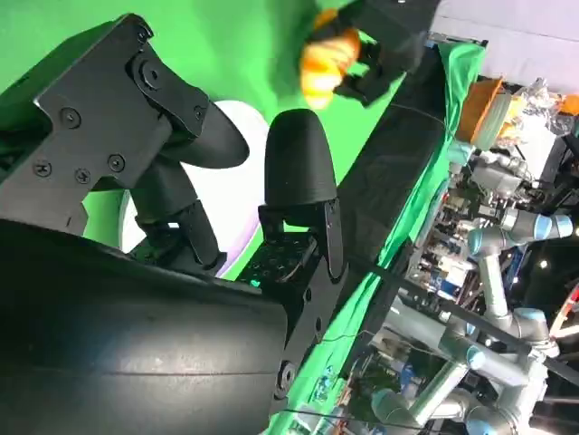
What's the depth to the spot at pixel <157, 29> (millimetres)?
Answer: Roughly 239 millimetres
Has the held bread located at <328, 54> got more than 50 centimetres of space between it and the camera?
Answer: No
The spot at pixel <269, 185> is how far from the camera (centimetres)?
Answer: Roughly 11.8 centimetres
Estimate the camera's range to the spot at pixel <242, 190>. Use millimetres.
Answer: Roughly 397 millimetres
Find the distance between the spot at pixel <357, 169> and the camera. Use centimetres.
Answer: Roughly 105.7 centimetres
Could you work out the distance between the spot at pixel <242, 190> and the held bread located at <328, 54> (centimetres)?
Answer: Roughly 16.8 centimetres
